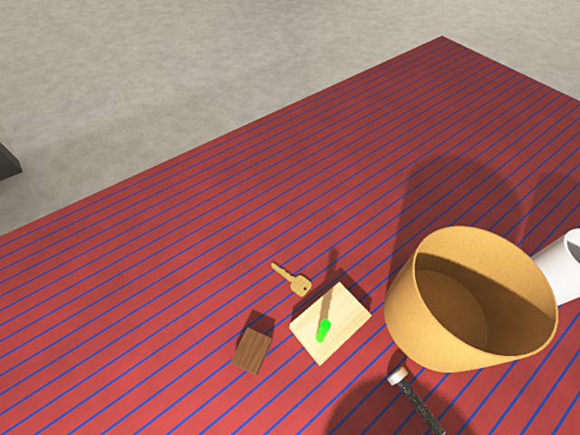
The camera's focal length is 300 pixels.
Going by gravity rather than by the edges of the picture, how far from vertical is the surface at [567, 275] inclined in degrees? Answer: 0
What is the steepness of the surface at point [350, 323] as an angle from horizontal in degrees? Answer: 0
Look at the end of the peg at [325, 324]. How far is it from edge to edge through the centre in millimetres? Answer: 9
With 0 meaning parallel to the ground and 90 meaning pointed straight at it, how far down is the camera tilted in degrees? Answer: 56
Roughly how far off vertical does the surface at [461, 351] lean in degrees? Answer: 0
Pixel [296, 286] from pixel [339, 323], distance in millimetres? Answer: 61
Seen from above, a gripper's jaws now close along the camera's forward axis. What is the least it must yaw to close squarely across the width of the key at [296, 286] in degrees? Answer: 39
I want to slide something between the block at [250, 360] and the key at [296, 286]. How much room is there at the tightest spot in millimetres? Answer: 56
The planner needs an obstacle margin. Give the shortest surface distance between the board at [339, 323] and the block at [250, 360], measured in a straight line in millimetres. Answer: 22
